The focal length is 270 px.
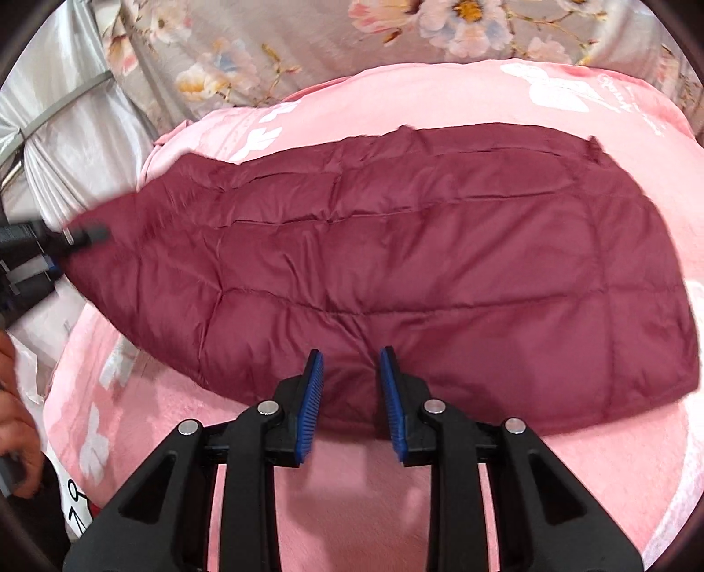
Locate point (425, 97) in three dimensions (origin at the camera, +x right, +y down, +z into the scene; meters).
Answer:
(0.123, -0.312, 0.358)

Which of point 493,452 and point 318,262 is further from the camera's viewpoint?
point 318,262

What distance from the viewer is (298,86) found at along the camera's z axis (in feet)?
1.839

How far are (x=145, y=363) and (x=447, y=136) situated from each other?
0.361 m

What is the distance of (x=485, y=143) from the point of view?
0.595ft

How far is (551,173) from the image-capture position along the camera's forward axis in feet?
0.471

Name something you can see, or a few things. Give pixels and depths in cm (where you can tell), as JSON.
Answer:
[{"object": "grey floral sheet", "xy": [307, 39]}, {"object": "maroon quilted jacket", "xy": [419, 263], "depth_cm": 14.0}, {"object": "pink blanket", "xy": [440, 92], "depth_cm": 35.3}]

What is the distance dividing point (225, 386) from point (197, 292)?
67 millimetres

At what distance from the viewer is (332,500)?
108mm

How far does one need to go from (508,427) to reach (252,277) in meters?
0.159

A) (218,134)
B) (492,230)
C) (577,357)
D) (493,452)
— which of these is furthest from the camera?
(218,134)

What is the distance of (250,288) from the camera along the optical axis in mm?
164

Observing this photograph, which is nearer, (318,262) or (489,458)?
(489,458)

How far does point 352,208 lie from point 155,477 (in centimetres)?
18.0

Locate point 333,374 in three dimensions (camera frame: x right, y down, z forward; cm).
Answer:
(-0.9, 4.3, 12.7)

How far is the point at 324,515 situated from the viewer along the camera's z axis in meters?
0.103

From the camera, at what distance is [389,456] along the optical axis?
0.117 m

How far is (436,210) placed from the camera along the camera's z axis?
0.158 meters
